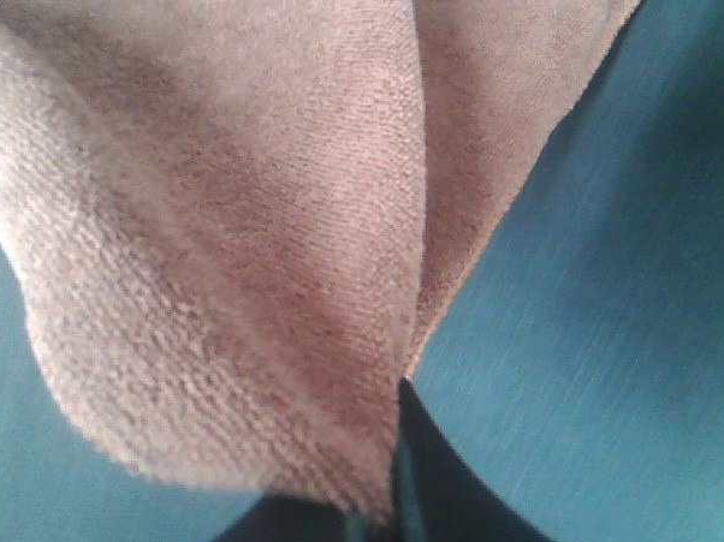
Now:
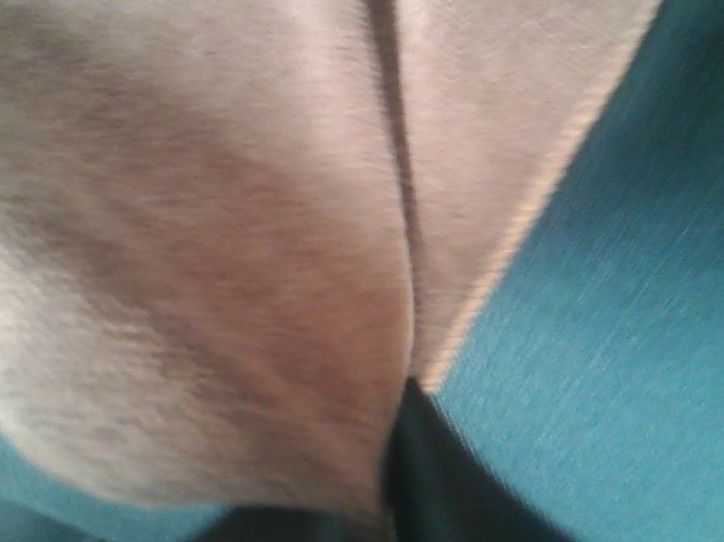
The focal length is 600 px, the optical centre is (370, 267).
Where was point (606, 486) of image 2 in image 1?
out of view
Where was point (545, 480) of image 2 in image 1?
out of view
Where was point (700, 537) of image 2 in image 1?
out of view
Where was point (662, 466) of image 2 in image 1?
out of view
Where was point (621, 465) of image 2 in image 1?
out of view
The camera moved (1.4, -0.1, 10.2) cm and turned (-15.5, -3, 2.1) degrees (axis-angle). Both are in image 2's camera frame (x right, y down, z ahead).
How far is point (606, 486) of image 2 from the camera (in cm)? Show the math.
Match in image 1: out of view, so can't triangulate
Estimated depth ≈ 22.2 cm
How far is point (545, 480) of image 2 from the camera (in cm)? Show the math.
Match in image 1: out of view, so can't triangulate
Estimated depth ≈ 22.7 cm
